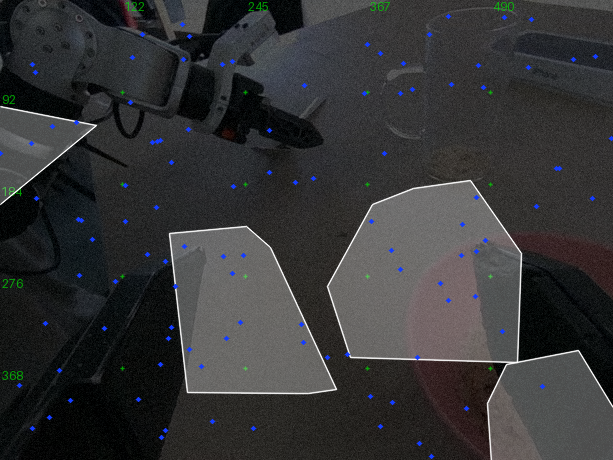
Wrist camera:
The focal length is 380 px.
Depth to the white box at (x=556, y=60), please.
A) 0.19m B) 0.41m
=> B) 0.41m
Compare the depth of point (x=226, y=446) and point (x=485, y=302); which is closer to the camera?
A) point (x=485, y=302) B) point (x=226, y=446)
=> A) point (x=485, y=302)
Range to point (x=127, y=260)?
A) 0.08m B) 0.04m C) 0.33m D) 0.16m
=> C) 0.33m
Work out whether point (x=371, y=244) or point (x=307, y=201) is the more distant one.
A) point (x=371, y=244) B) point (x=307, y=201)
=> B) point (x=307, y=201)
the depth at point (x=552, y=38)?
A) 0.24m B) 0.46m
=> B) 0.46m
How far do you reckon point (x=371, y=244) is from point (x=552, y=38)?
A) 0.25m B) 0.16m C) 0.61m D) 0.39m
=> D) 0.39m
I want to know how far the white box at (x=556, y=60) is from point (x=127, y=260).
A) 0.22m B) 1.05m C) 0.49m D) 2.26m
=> C) 0.49m
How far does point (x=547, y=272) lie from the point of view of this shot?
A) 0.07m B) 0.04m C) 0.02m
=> A) 0.07m
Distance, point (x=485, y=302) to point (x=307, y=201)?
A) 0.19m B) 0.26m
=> B) 0.26m
